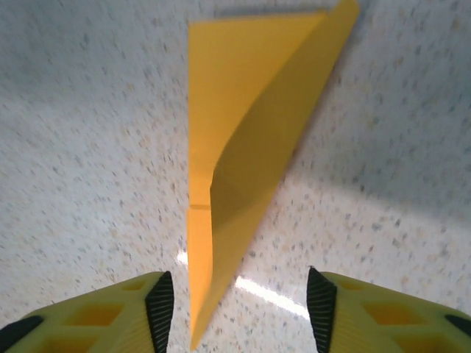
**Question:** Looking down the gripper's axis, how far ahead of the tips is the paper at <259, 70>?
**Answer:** 10.8 cm

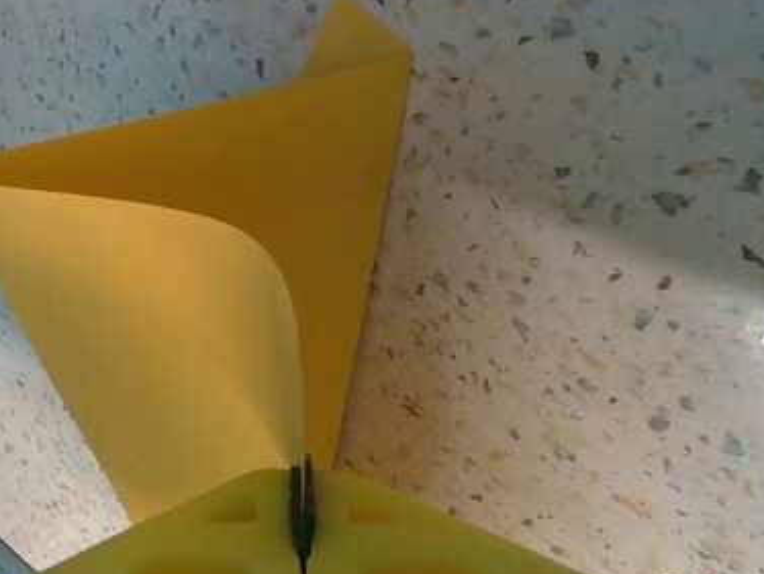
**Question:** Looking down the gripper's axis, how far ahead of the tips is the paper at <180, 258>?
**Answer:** 3.3 cm

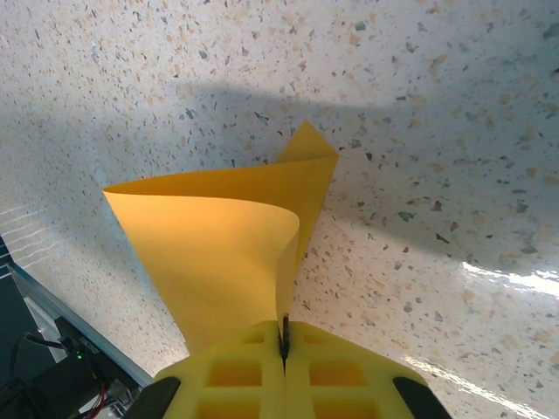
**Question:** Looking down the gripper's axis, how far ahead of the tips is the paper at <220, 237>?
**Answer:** 3.7 cm

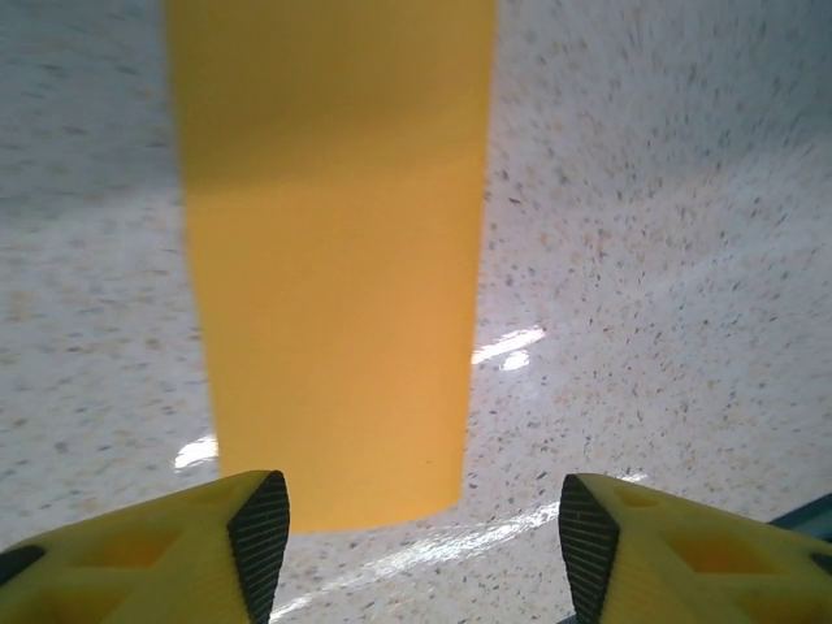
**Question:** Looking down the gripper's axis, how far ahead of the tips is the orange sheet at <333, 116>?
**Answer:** 10.3 cm

